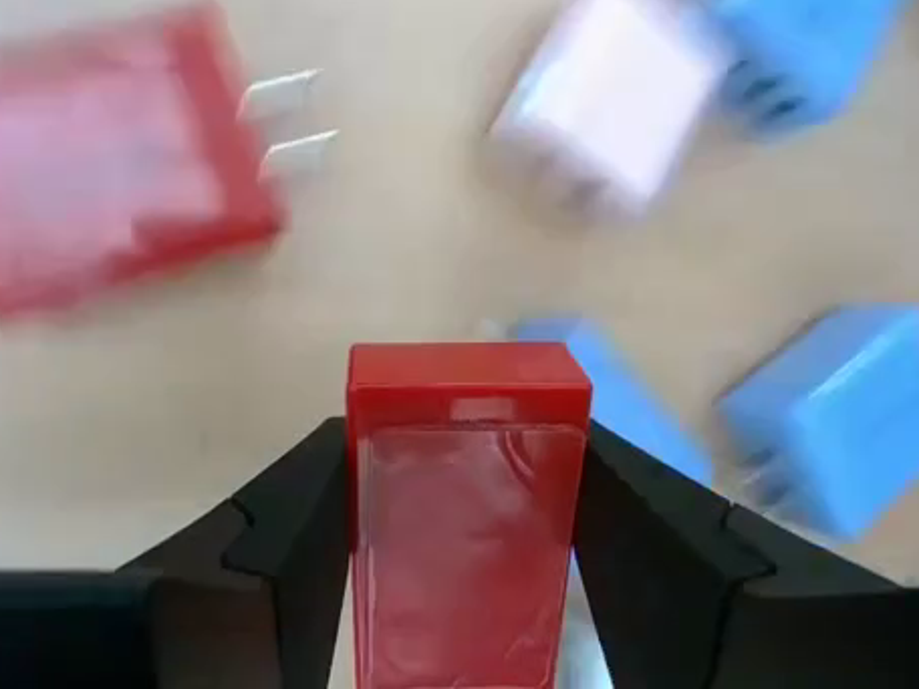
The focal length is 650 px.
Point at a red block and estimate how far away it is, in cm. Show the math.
Pixel: (466, 409)
Edge pixels: (357, 515), (573, 515)
Size in pixels = 573 - 357 = 216 px
Actual size ≈ 2.9 cm
Distance = focal length * actual size / size in pixels = 650 * 2.9 / 216 = 8.7 cm
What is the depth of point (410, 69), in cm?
16.5
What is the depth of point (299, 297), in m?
0.16
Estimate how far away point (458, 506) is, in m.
0.09
